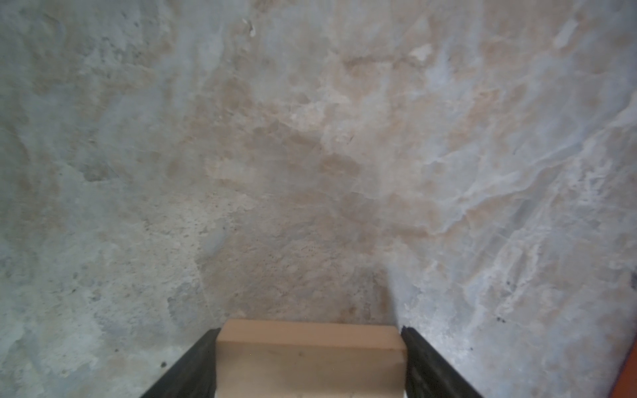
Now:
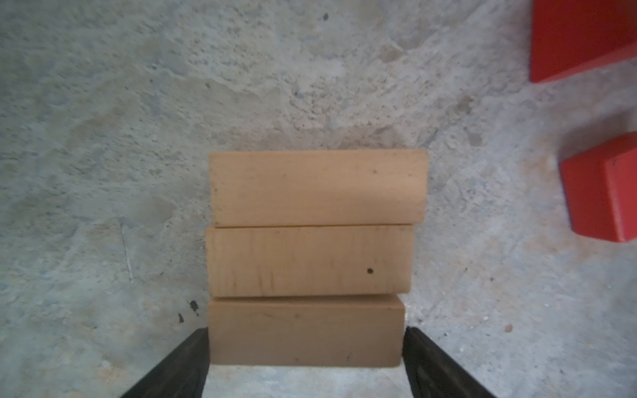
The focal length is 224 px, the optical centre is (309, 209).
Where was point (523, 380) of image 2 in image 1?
out of view
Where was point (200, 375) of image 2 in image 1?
on the gripper
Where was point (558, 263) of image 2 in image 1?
out of view
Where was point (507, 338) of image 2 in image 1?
out of view
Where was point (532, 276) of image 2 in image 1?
out of view
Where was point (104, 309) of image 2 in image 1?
out of view
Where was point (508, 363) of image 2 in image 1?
out of view
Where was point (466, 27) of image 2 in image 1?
out of view
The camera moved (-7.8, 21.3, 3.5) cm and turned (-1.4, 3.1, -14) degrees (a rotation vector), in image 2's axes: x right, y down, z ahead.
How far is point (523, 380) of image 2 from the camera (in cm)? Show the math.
Match in image 1: out of view, so can't triangulate
Estimated depth ≈ 10.5 cm
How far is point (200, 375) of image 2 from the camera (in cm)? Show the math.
Match in image 1: it moves with the camera, so can't triangulate
Estimated depth ≈ 8.4 cm
